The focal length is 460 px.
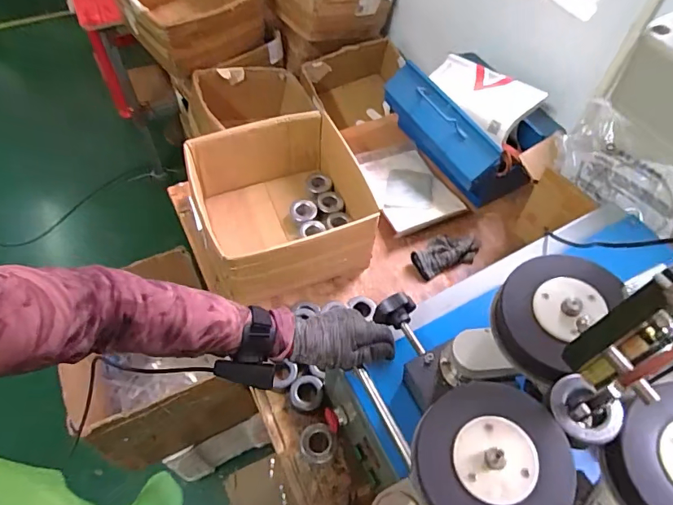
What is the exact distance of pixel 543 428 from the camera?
1.355 feet

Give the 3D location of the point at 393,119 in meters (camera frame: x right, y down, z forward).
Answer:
(0.157, -0.364, 1.270)

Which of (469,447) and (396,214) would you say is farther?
(396,214)

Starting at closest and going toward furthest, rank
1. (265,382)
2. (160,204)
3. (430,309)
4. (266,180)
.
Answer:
(265,382)
(430,309)
(266,180)
(160,204)

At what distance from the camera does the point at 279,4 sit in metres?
1.383

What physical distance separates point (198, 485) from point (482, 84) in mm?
1290

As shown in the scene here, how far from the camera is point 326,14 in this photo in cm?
131.6

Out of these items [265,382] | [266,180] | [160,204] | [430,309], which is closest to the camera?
[265,382]

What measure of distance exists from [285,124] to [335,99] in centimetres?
58.8

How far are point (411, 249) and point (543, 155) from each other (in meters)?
0.331

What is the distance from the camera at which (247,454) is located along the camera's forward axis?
4.384ft

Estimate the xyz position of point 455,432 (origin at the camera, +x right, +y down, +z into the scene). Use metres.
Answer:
(0.108, 0.164, 0.425)

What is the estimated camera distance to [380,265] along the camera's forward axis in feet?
3.348

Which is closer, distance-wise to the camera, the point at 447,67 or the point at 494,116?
the point at 494,116

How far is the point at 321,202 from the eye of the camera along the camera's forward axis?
3.498 ft

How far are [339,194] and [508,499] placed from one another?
0.769 meters

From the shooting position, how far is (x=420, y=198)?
3.525 feet

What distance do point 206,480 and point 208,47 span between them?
1.197 metres

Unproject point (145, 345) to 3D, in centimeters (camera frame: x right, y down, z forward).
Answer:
(-18.9, 9.2, 45.9)

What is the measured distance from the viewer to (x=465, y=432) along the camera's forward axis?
16.57 inches

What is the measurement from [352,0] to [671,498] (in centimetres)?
131.4

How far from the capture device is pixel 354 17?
136.0 centimetres
